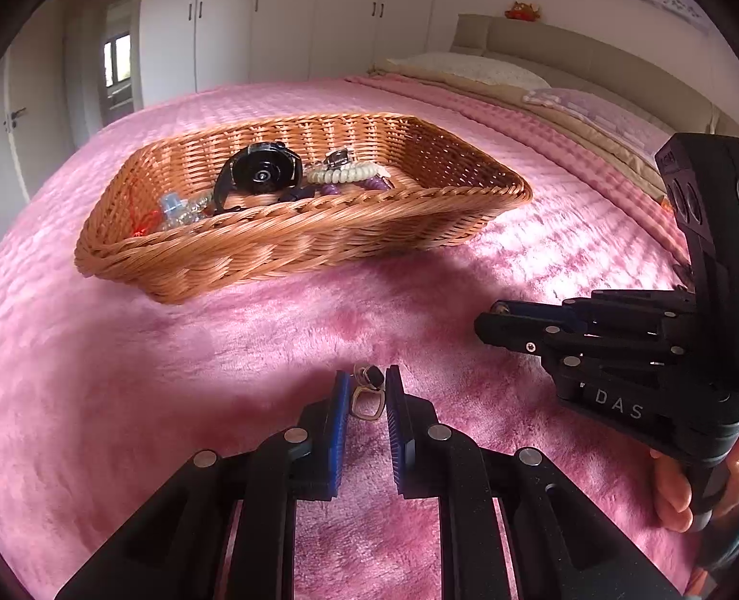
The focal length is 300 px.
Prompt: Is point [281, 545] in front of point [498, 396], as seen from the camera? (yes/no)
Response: Yes.

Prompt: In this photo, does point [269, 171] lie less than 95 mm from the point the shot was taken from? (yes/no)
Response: No.

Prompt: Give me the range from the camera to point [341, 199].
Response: 126 mm.

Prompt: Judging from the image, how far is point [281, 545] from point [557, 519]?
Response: 59 mm.

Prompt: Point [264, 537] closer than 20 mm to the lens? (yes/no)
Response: No.

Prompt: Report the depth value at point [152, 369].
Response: 116 mm.

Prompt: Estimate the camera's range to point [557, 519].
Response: 43 mm.

